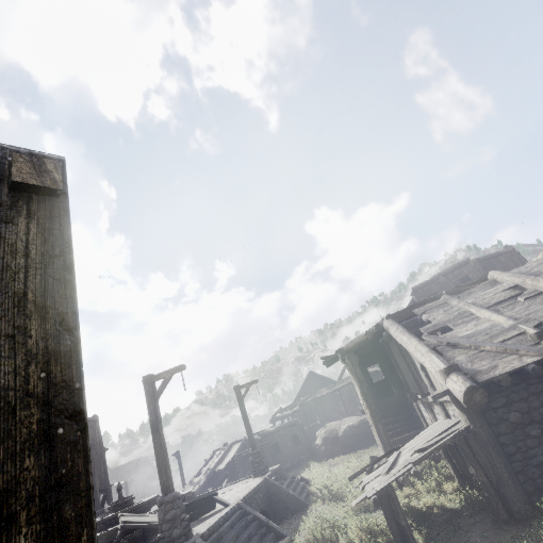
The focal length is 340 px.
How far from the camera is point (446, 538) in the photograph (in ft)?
26.2

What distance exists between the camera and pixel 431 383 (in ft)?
37.2

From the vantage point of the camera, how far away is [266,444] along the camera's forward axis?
30723mm

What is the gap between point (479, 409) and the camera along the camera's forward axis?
8281 mm

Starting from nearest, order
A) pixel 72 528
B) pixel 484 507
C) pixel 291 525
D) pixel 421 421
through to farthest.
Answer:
1. pixel 72 528
2. pixel 484 507
3. pixel 291 525
4. pixel 421 421

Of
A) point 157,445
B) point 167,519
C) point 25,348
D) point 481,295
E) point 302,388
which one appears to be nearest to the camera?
point 25,348

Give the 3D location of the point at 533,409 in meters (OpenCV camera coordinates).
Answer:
(6.31, 3.28, 8.63)

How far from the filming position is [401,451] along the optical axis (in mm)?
10711

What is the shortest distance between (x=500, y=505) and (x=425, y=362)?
3.54m

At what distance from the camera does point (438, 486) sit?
1152cm

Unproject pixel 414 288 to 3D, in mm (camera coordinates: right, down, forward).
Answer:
(10640, 1132, 25834)

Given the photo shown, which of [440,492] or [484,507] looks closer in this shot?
[484,507]

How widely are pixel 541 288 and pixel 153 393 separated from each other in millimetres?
13315

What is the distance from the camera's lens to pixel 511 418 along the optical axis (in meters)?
8.56

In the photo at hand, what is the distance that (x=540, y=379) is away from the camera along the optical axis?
8809mm

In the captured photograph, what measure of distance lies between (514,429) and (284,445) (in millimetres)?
26202

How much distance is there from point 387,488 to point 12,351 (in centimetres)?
974

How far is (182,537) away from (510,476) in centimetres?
851

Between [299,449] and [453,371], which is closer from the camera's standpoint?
[453,371]

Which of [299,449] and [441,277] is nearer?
[441,277]

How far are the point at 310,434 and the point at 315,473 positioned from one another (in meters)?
18.7

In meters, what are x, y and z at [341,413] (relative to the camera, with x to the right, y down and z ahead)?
(7.63, 15.51, 38.97)

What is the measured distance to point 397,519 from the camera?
8.51m
